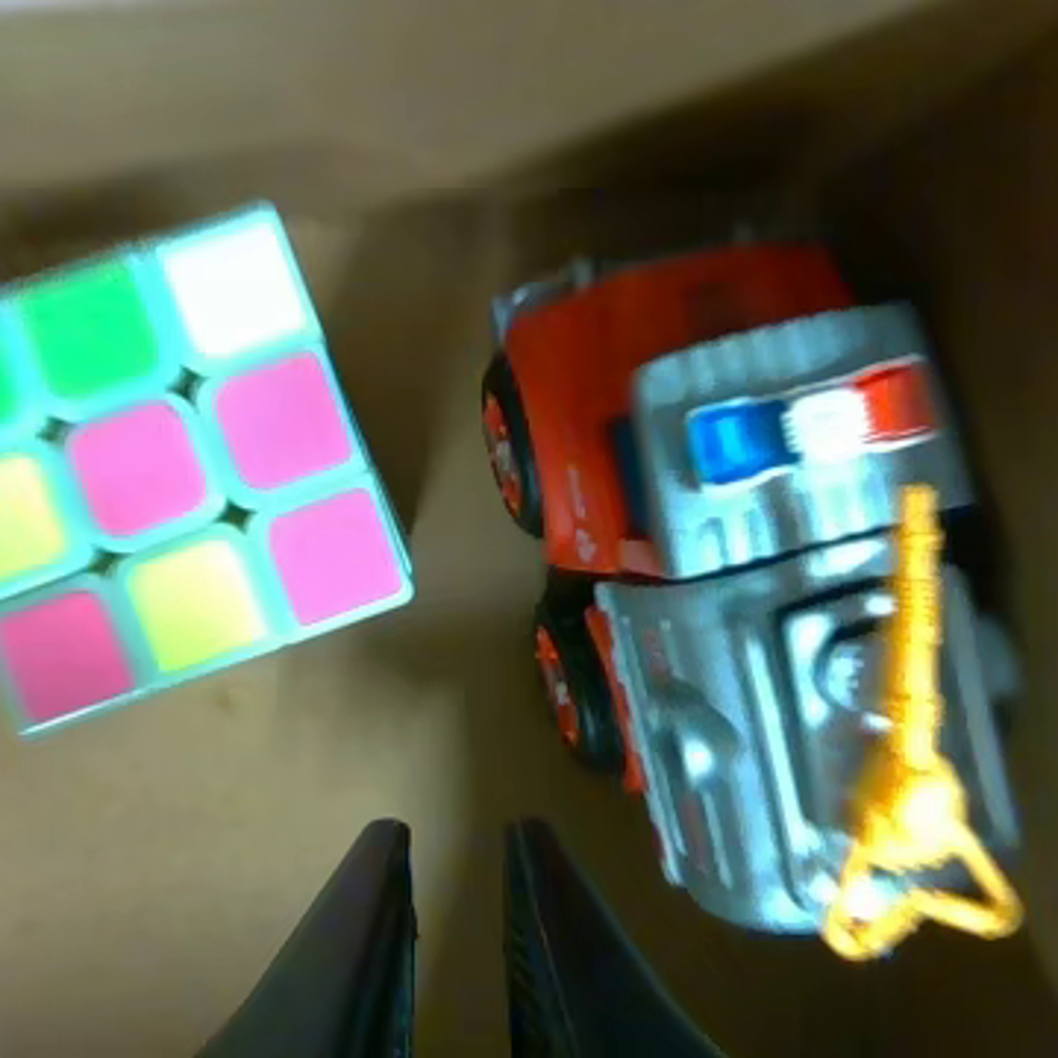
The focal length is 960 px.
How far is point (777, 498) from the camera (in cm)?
12.1
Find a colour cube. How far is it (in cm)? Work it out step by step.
Position in the image: (160, 518)
Edge pixels: (64, 267), (215, 669)
Size in the image = sqrt((215 - 64)^2 + (669 - 267)^2) = 429 px
Real size: about 5.9 cm
Distance = focal length * real size / size in the image = 960 * 5.9 / 429 = 13.2 cm
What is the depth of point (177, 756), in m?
0.189
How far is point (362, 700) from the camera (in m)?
0.191
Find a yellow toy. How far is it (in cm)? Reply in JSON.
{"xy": [912, 833], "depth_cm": 11.4}
